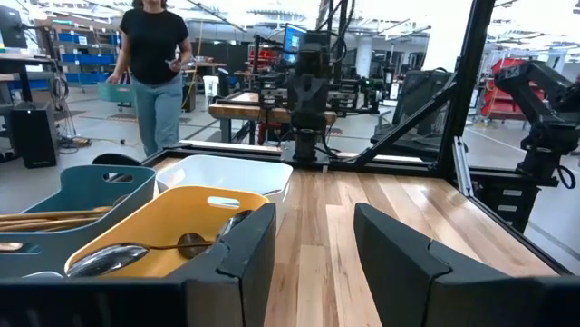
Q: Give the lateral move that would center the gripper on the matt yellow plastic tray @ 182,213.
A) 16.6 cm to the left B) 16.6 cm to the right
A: A)
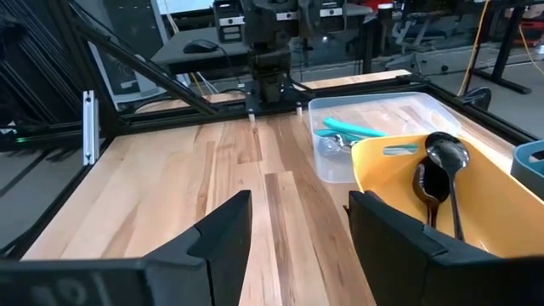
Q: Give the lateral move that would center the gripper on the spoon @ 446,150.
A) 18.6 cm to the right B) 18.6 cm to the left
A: A)
